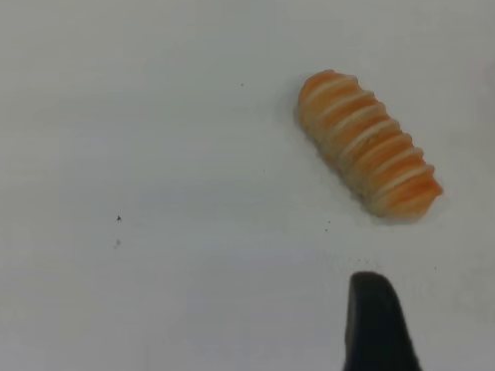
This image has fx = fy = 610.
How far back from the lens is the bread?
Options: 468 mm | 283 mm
468 mm
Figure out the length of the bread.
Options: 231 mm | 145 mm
145 mm
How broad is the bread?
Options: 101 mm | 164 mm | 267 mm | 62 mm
62 mm
